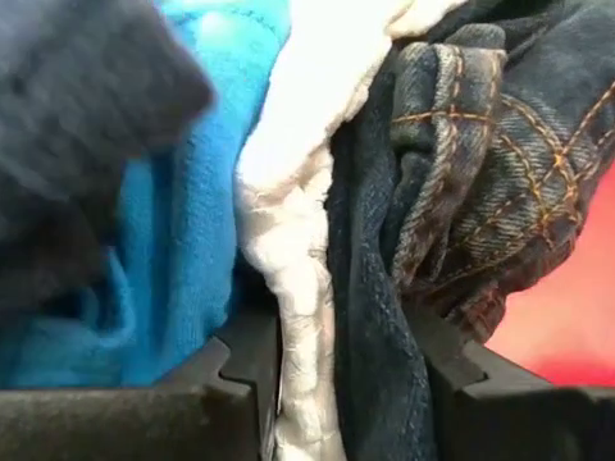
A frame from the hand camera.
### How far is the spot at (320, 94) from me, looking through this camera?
8 cm

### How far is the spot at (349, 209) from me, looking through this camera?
9 cm

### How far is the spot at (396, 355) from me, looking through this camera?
7 cm

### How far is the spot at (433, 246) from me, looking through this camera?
9 cm

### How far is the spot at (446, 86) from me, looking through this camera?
8 cm

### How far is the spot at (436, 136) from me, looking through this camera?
8 cm

